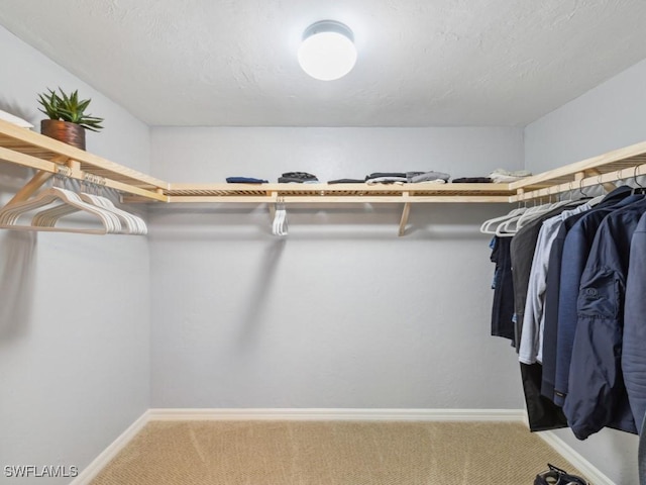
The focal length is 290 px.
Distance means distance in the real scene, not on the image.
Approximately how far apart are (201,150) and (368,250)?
1487mm

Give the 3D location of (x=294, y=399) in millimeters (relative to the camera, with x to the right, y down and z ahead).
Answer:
(-219, 1193, 2227)

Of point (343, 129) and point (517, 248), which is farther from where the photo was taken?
point (343, 129)

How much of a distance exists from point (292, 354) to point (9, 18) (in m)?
2.28

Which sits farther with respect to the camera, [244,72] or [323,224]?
[323,224]

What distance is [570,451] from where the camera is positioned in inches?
71.3

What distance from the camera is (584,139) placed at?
172cm

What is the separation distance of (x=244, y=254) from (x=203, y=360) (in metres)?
0.87

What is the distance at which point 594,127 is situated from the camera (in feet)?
5.46

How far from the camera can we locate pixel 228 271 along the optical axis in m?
2.23

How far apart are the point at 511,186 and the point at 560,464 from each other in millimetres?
1719

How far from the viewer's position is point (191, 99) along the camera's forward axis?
1.80m

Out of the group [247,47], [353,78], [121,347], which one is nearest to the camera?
[247,47]

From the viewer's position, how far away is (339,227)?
222 cm

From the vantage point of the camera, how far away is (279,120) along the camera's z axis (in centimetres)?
212

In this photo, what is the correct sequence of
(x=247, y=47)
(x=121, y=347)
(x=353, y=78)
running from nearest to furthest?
(x=247, y=47)
(x=353, y=78)
(x=121, y=347)

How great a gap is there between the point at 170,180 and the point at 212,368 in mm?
1464

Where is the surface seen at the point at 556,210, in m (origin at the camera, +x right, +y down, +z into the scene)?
(1.10, -0.15, 1.38)

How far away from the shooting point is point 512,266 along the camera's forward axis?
148cm

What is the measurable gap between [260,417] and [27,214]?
1.90m

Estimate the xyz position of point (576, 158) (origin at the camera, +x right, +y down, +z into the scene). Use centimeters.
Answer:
(154, -51, 178)

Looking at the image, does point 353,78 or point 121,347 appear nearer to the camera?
point 353,78

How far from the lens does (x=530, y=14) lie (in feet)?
3.70
